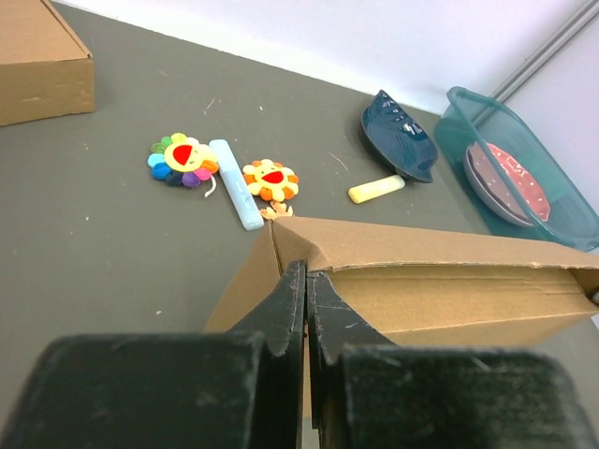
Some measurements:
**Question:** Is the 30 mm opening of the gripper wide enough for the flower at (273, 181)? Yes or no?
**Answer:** no

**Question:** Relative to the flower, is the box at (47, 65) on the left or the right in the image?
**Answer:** left

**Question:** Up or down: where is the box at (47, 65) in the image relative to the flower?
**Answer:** up

